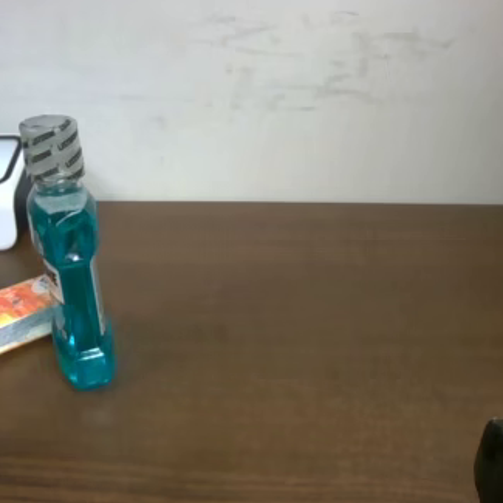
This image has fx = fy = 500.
> Which half of the picture (right or left) would you mask so that the bottle at pixel (61, 206) disappears?
A. right
B. left
B
> If a tool sits on the right side of the bottle at pixel (61, 206) in the camera's view and pushes it sideways, will the bottle at pixel (61, 206) move away from the gripper?
A. yes
B. no
A
